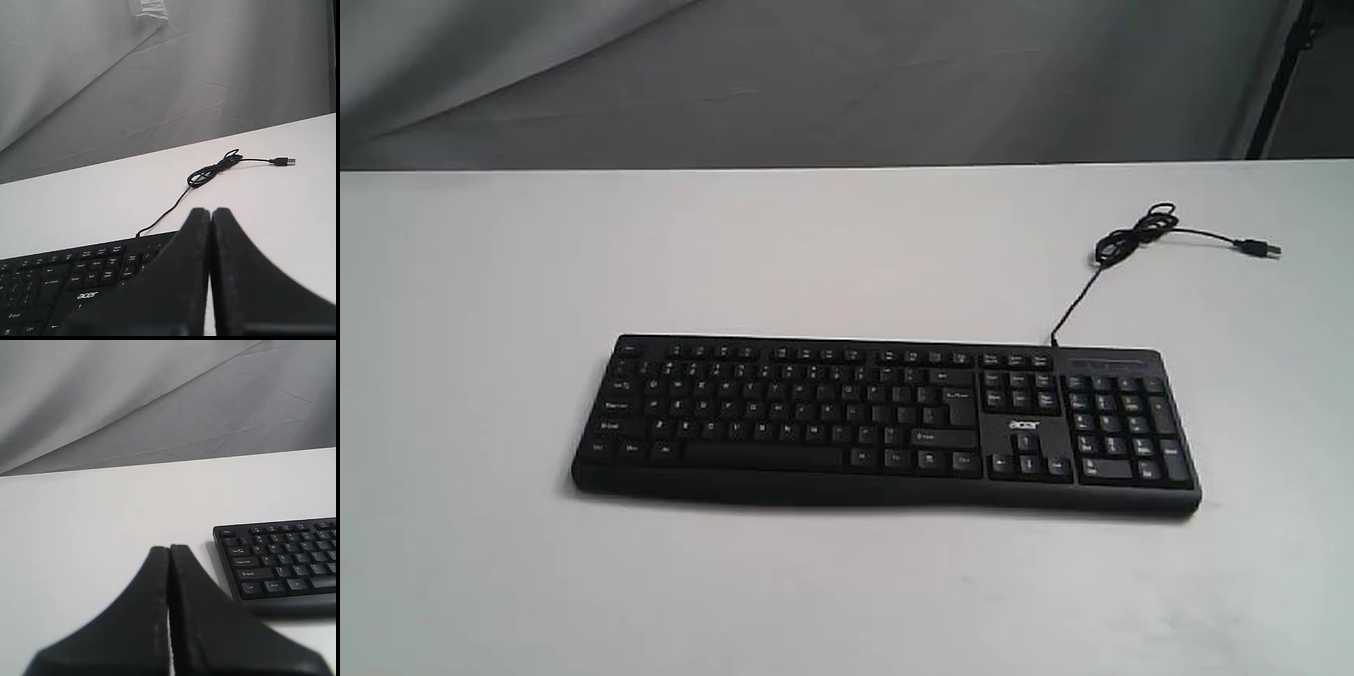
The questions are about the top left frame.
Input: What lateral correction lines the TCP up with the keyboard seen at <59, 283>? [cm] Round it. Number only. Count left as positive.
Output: 16
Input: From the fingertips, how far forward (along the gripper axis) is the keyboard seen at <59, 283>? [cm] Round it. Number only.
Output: 21
